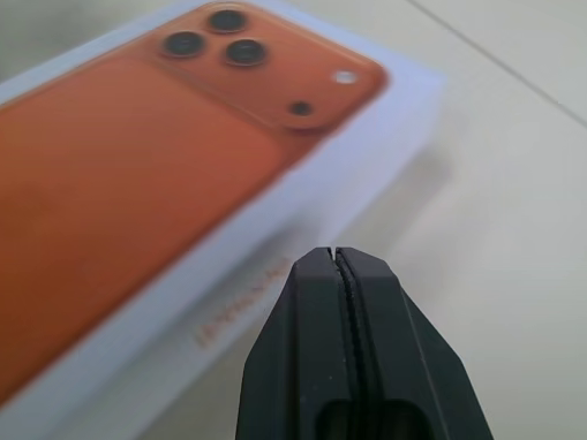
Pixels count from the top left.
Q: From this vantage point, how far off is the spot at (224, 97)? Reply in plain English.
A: Roughly 5.0 in from the viewpoint.
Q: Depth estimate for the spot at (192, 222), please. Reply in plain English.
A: Roughly 3.9 in from the viewpoint.
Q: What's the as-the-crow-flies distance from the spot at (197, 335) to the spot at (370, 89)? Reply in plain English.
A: Just about 3.4 in.
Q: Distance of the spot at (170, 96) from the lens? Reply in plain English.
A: Its depth is about 5.0 in.
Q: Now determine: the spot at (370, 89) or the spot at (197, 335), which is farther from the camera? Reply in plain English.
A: Farther: the spot at (370, 89)
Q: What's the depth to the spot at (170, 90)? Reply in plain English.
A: It's about 5.1 in away.
